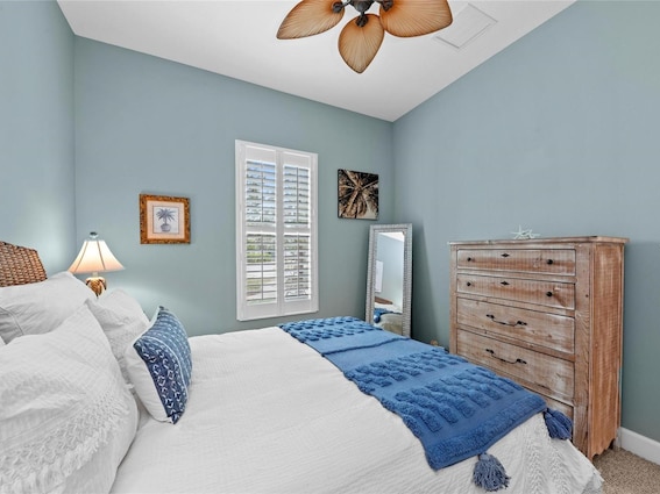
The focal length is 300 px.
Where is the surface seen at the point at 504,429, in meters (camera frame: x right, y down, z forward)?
(0.61, 0.64, 1.05)

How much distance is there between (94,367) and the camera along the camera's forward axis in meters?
0.83

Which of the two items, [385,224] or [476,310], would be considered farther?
[385,224]

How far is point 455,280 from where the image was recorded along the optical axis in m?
2.40

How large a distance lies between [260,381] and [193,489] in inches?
22.7

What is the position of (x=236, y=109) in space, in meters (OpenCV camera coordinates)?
(-0.90, -1.33, 2.90)

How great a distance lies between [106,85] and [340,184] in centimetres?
225

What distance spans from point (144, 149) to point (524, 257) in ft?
9.79

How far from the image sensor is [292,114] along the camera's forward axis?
125 inches

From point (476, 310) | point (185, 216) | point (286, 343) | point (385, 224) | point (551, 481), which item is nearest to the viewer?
point (551, 481)

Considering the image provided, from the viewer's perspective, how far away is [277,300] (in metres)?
3.07

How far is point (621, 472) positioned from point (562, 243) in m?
1.29

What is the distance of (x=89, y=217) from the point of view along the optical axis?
2.36m

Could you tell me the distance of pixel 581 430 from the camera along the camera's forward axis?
1610 mm

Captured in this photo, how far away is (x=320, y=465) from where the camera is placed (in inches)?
31.9

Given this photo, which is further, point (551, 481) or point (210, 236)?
point (210, 236)

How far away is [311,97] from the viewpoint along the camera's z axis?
3.23 meters

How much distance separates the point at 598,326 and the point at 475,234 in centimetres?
128

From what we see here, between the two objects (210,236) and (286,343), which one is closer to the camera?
(286,343)

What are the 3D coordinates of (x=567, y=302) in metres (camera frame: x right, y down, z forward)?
(1.32, 0.31, 1.69)

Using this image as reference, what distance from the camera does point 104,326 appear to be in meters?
1.19

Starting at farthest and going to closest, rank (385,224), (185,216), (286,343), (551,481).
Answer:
(385,224) > (185,216) > (286,343) > (551,481)

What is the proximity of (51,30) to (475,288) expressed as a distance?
10.9 ft
